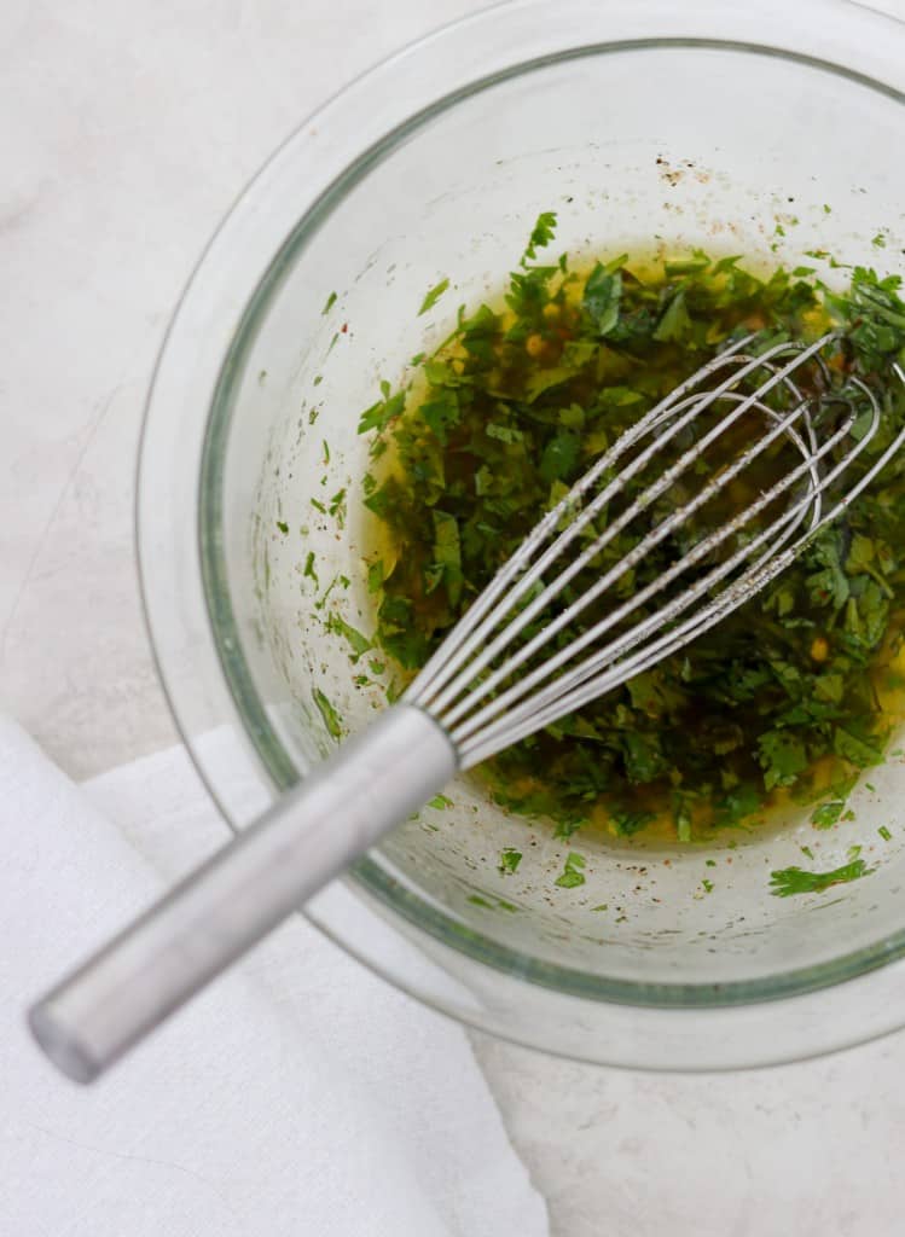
camera depth of the stainless steel whisk handle (mm): 339
the spot at (x=340, y=279) camera range (mm): 483
the spot at (x=204, y=720) observed depth (mm): 468
